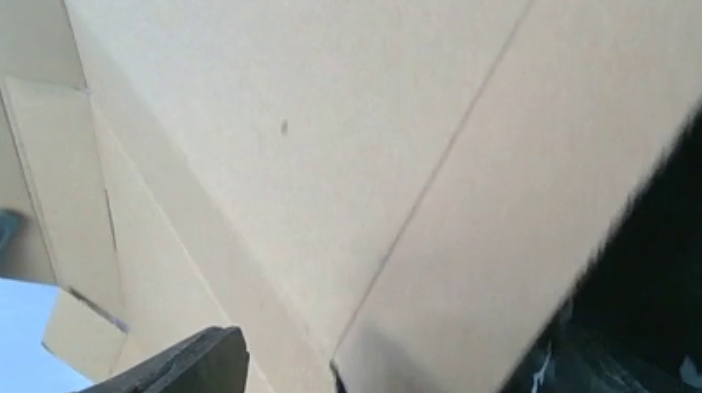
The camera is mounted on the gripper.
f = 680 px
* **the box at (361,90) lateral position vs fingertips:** 1 cm left
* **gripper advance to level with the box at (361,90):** 7 cm
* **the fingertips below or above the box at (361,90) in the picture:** below
